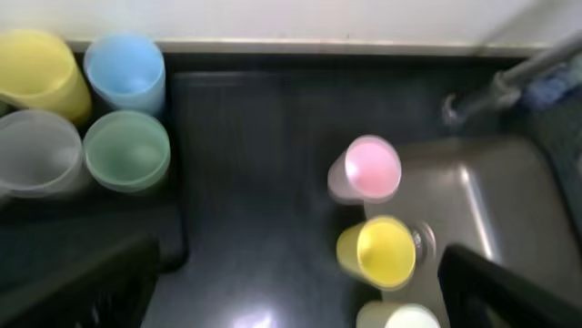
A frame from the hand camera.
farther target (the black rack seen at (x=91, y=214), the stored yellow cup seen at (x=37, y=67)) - The black rack
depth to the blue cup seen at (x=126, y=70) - 326 mm
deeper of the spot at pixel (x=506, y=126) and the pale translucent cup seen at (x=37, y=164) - The spot at pixel (x=506, y=126)
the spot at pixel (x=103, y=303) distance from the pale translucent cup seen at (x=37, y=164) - 281 mm
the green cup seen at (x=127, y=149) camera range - 324 mm
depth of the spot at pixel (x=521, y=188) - 570 mm
